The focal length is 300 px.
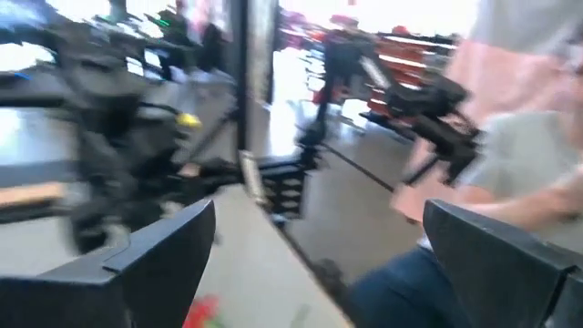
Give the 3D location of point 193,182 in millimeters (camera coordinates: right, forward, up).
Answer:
(-123, 361, -19)

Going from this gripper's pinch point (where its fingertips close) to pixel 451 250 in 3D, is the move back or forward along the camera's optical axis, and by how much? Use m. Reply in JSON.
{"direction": "back", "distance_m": 0.018}

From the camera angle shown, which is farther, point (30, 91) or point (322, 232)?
point (322, 232)

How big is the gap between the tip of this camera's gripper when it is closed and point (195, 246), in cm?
4.5

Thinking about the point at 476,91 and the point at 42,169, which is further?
the point at 42,169

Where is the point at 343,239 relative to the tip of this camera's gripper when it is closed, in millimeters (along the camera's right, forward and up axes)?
(323, 1859, -461)

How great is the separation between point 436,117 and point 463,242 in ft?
2.053

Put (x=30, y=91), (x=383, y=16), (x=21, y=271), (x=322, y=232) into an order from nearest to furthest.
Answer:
1. (x=21, y=271)
2. (x=30, y=91)
3. (x=322, y=232)
4. (x=383, y=16)

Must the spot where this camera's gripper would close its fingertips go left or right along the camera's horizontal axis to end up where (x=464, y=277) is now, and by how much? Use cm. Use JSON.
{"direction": "right", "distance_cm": 4.0}

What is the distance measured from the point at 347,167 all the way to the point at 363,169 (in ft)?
0.538

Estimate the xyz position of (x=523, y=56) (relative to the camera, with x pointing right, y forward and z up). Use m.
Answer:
(1.126, 1.434, 0.546)

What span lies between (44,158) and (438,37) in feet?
13.335

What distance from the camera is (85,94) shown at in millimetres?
302

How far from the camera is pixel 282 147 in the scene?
329.2 cm

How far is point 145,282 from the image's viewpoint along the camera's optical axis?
0.214 ft

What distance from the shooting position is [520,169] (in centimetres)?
68.4

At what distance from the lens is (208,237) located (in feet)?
0.324

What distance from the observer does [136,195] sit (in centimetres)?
31.8

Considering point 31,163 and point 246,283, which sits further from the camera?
point 31,163

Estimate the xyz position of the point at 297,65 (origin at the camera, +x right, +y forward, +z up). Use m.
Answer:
(0.054, 4.600, 1.591)

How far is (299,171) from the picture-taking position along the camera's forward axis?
38.58 inches

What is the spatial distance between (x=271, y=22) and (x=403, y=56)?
1.824 m

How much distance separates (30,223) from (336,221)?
175.8 centimetres

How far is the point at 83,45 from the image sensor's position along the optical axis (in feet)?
1.363

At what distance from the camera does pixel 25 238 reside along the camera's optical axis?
1.947 feet

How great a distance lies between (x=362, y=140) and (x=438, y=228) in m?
3.666

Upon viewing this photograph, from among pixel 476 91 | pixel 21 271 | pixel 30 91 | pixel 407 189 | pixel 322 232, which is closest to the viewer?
pixel 21 271
